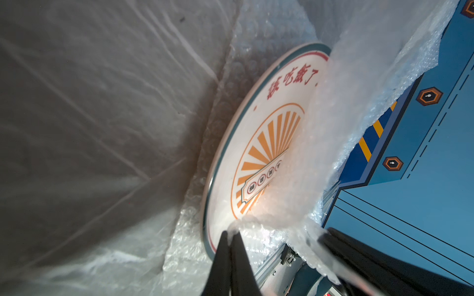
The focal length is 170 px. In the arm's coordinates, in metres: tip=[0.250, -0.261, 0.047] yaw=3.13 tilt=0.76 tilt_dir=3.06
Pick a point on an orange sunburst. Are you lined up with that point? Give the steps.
Orange sunburst: pixel (258, 154)
Where the gripper would land if lowered vertically: (201, 206)
Gap right in the image ≈ 0.053 m
Gap up in the image ≈ 0.021 m
Image right, in the arm's axes = (cos(yaw), sin(yaw)) = (cos(3.13), sin(3.13)) = (-1.000, 0.012)
Image up, in the arm's axes = (-sin(yaw), cos(yaw)) = (-0.012, -1.000)
Move = gap right · image right + gap up · image up = 0.053 · (-1.000, 0.012) + 0.021 · (-0.012, -1.000) = (-0.053, -0.020) m
Goal = tip + move = (0.250, -0.261) + (-0.053, -0.020) = (0.197, -0.281) m
Length of the move = √((-0.053)² + (-0.020)²) = 0.057 m
Lined up (within 0.02 m)? 0.057 ≥ 0.02, so no
